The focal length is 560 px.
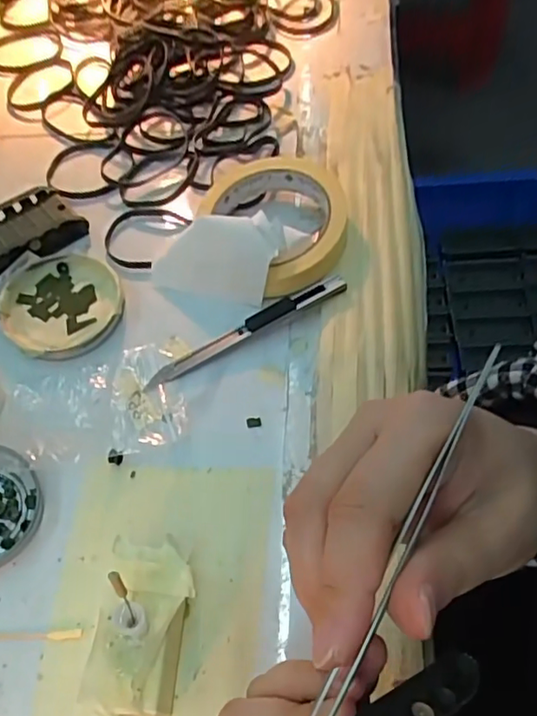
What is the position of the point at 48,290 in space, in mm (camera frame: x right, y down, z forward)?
(-150, -35, 411)

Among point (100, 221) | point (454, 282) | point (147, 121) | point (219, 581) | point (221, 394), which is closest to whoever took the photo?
point (219, 581)

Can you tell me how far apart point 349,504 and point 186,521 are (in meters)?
0.172

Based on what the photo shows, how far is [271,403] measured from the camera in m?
0.346

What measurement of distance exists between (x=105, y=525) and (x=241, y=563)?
0.081 meters

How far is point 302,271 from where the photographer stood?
0.390 m

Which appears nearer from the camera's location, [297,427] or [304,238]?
[297,427]

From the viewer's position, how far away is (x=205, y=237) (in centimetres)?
39.3

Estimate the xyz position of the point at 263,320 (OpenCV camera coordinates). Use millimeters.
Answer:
(-4, -14, 374)

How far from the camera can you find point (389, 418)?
0.178 metres

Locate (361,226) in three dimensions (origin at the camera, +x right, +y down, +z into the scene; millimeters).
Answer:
(61, -73, 421)

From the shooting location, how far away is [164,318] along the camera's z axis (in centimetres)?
39.1

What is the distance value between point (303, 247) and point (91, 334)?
14.5cm

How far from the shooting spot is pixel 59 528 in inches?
11.63

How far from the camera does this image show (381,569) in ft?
0.461

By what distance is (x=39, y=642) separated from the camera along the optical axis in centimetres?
25.4

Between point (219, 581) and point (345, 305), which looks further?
point (345, 305)

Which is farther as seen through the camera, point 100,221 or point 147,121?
point 147,121

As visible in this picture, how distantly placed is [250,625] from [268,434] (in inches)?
4.52

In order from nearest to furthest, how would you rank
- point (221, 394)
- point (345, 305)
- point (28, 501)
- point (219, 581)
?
point (219, 581)
point (28, 501)
point (221, 394)
point (345, 305)

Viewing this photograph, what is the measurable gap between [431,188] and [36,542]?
69.9 cm

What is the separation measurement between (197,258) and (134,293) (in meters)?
0.049

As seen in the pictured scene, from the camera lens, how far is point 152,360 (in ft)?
1.206
